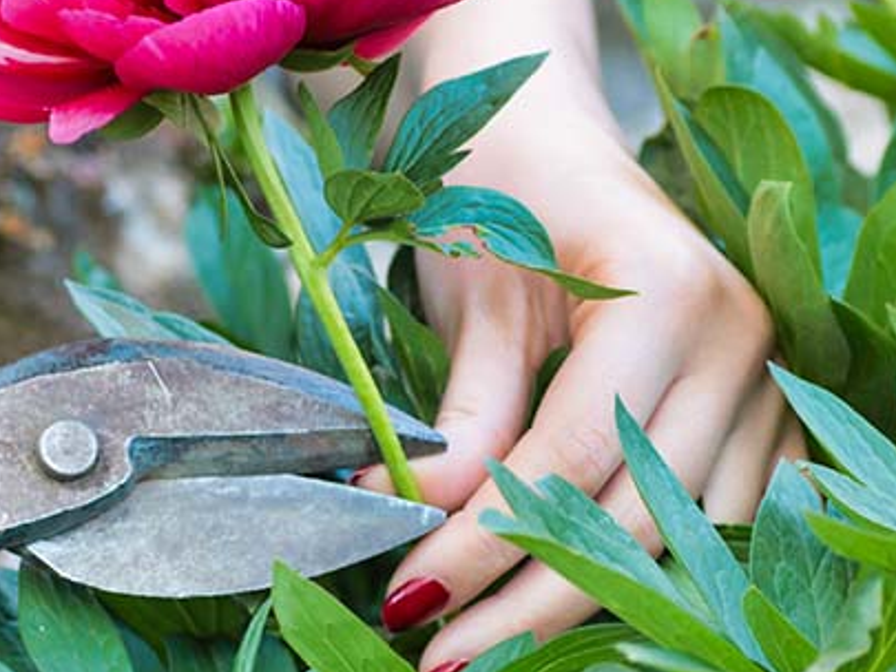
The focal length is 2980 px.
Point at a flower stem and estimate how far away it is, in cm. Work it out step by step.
Pixel: (319, 290)
Endpoints: (235, 91), (412, 498)
Span in the image = sqrt((412 - 235)**2 + (498 - 91)**2) = 444 px
Physical span ~ 9.8 cm
Distance from the camera = focal length * physical span / span in the image = 2980 * 9.8 / 444 = 65.8 cm
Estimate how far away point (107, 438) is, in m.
0.72
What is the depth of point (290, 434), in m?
0.71
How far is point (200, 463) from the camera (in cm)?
72.3
